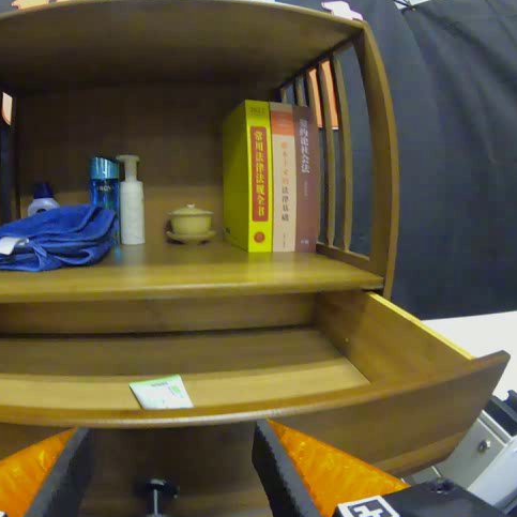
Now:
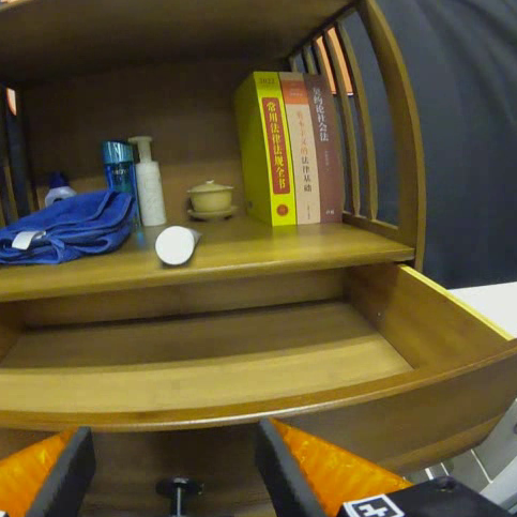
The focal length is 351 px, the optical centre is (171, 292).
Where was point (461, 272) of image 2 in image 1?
[427, 306]
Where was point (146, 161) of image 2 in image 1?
[131, 180]
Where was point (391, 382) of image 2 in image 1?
[367, 389]
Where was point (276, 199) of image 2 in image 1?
[254, 226]
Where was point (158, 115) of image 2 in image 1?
[148, 135]
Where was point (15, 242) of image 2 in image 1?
out of view
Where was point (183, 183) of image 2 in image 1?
[165, 205]
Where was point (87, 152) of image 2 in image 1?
[75, 165]
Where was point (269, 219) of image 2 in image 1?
[245, 245]
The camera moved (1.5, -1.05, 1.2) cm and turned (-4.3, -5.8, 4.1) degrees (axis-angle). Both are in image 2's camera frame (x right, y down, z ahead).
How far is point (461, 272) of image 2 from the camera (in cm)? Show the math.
In image 1: (427, 306)
Lens distortion: too large to triangulate
Depth by eye ~ 100.4 cm
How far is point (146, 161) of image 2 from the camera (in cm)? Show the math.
In image 1: (131, 180)
Lens distortion: too large to triangulate
Depth by eye ~ 63.8 cm
